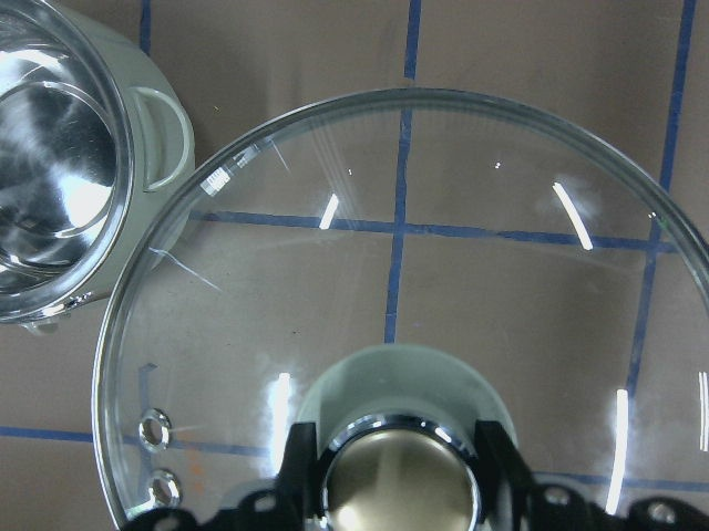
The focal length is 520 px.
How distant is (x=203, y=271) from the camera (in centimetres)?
40.5

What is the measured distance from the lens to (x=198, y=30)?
0.46m

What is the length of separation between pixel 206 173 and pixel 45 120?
1.108ft

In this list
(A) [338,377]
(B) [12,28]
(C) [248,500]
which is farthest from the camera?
(B) [12,28]

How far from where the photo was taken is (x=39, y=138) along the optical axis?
1.450ft

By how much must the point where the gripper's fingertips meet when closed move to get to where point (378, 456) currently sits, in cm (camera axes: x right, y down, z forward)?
(-0.6, -0.9, -2.8)

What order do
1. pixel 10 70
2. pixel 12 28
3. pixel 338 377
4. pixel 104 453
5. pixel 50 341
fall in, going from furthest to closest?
pixel 50 341 > pixel 10 70 > pixel 12 28 > pixel 104 453 > pixel 338 377

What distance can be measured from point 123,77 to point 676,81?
45.5 cm

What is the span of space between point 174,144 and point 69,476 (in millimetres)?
378

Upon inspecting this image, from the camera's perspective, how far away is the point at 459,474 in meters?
0.13

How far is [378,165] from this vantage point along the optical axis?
0.46 metres

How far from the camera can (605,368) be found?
0.49 meters

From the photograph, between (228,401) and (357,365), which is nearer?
(357,365)

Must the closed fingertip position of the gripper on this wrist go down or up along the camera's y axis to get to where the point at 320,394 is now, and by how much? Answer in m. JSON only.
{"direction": "up", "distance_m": 0.019}

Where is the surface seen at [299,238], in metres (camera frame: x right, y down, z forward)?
(-0.053, -0.025, 0.477)

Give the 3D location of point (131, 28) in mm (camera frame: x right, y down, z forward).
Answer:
(-204, -215, 465)

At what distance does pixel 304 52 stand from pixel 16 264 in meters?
0.31

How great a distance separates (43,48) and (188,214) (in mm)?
330

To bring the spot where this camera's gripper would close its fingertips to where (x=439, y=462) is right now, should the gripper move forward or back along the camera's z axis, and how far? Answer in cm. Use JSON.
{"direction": "back", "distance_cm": 3.0}

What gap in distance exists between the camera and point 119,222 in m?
0.36

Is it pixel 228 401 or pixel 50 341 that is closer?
pixel 228 401

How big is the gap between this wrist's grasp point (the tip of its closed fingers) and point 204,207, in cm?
11.4

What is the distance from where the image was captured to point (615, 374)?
1.611 ft

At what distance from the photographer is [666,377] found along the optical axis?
48.9 cm

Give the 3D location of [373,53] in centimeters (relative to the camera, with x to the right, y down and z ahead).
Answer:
(1.5, -18.9, 45.9)

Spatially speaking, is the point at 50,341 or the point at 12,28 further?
the point at 50,341

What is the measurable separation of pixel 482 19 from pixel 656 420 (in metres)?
0.41
